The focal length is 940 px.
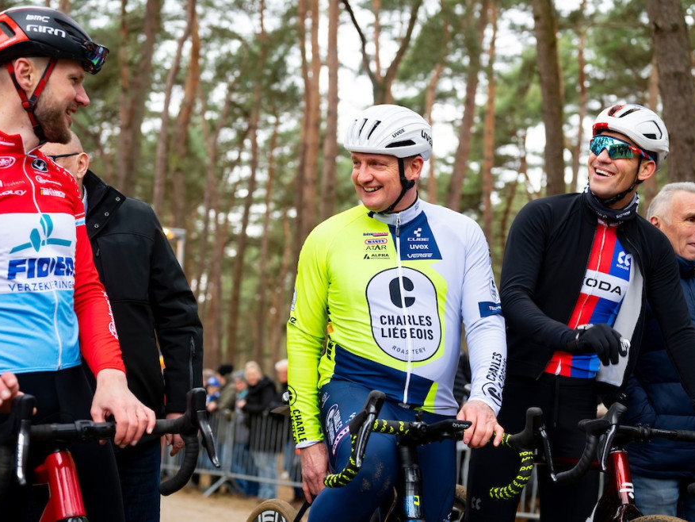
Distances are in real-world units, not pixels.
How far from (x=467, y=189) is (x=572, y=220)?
30391 millimetres

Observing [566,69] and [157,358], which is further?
[566,69]

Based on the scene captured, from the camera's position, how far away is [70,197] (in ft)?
11.2

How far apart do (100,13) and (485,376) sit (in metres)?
25.1

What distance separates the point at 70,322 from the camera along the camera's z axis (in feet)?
10.7

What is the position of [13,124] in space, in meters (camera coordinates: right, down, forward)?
(-1.14, -0.47, 3.24)

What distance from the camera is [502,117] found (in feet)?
113

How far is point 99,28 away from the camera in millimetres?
26822

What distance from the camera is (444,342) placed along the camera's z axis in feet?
13.1

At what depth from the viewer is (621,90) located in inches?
1230

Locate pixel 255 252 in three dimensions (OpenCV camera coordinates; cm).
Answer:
(-559, -51, 5751)

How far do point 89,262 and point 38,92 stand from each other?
0.63 meters

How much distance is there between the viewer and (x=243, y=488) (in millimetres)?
15624

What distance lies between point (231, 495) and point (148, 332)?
38.3ft

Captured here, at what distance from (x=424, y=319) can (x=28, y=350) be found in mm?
1626

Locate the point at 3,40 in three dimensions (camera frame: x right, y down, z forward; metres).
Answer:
(-1.16, -0.74, 3.19)

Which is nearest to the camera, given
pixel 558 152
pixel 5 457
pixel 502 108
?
pixel 5 457

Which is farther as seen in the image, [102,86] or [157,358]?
[102,86]

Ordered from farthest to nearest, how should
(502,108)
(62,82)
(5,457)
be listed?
(502,108)
(62,82)
(5,457)

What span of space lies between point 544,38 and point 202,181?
88.4 ft

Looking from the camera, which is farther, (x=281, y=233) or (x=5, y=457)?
(x=281, y=233)

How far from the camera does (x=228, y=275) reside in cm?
5872

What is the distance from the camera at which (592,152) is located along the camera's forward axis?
4606 mm
